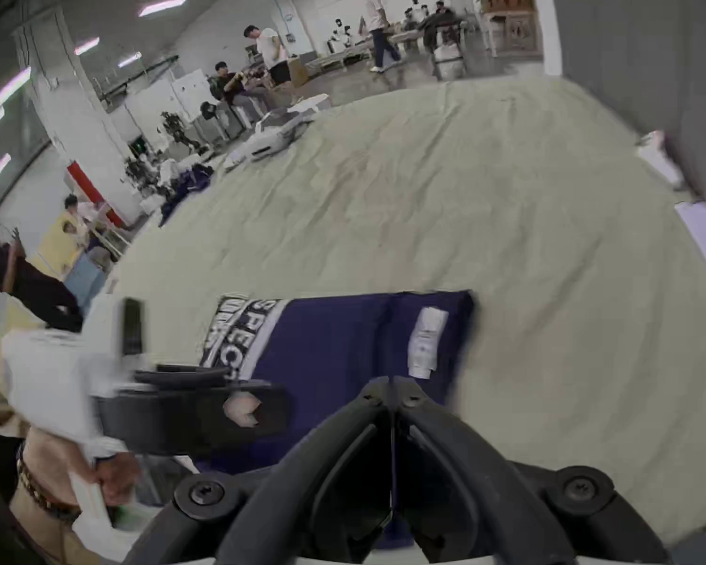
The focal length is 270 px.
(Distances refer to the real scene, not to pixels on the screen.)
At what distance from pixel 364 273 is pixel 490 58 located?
13.606 ft

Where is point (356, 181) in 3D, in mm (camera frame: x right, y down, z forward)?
(3, -185, 468)

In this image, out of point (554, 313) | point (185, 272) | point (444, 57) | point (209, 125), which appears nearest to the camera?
point (554, 313)

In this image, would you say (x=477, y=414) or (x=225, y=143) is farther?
(x=225, y=143)

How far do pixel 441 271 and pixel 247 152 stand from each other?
0.790m

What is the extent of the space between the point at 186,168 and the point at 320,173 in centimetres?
113.3

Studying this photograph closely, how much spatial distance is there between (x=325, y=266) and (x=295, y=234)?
0.111 metres

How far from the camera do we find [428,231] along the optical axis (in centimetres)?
32.5

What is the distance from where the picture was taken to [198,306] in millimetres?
447

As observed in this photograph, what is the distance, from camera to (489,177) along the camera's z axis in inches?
13.36

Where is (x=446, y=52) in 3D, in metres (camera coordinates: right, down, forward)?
(0.876, -2.381, 1.955)

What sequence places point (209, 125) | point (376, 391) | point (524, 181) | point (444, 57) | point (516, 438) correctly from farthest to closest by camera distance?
point (209, 125) → point (444, 57) → point (524, 181) → point (516, 438) → point (376, 391)

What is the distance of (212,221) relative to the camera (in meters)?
0.649

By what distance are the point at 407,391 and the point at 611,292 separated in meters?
0.247

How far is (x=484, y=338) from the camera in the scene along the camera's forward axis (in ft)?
0.724

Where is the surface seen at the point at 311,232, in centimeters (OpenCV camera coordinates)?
(-6.8, -7.9, 42.4)

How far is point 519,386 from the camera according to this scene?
183 millimetres

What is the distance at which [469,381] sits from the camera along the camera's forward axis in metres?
0.205

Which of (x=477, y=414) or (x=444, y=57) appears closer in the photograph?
(x=477, y=414)

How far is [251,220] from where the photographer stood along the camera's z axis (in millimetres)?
544

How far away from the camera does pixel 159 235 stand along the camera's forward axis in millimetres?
860

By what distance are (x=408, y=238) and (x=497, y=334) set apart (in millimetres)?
167

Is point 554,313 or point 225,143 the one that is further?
point 225,143
